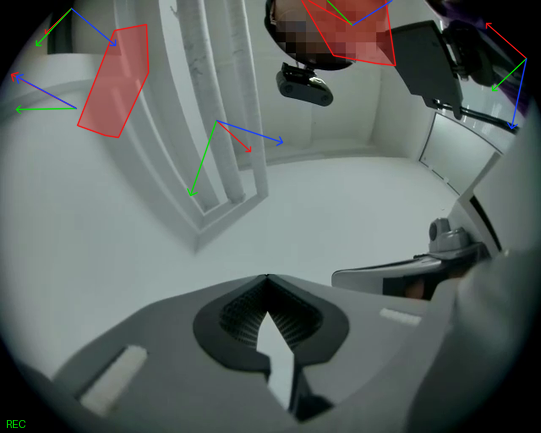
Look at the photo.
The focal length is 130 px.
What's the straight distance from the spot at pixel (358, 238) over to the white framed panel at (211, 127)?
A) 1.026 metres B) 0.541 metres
A)
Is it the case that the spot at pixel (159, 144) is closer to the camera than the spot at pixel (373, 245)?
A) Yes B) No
A)
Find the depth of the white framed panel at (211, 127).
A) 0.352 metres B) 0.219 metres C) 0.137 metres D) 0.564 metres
D)
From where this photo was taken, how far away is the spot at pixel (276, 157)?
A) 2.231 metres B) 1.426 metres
B)
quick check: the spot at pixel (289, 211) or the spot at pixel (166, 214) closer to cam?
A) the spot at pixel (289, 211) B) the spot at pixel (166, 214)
B)
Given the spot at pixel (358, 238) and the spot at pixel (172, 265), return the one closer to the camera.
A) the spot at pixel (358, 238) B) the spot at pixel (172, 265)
B)
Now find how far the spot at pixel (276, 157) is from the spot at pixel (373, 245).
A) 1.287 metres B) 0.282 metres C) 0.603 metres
A)
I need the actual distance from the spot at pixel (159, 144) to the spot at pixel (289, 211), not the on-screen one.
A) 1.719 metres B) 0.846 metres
B)
